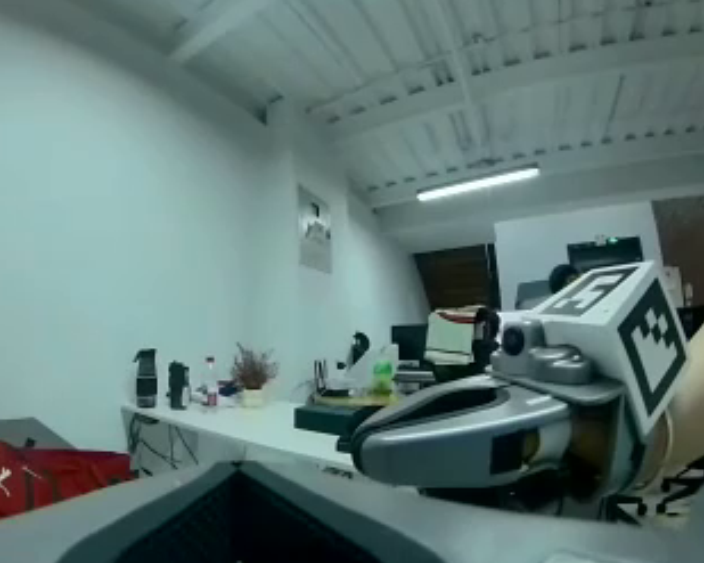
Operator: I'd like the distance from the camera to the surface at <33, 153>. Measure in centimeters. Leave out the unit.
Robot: 91.9
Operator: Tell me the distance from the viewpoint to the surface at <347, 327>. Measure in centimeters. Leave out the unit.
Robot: 286.6
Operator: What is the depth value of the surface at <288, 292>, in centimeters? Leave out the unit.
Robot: 212.7
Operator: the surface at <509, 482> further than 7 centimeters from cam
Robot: Yep.
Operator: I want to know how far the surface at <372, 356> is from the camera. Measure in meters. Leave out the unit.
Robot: 2.454
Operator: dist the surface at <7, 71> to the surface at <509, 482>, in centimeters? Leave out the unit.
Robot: 182.1
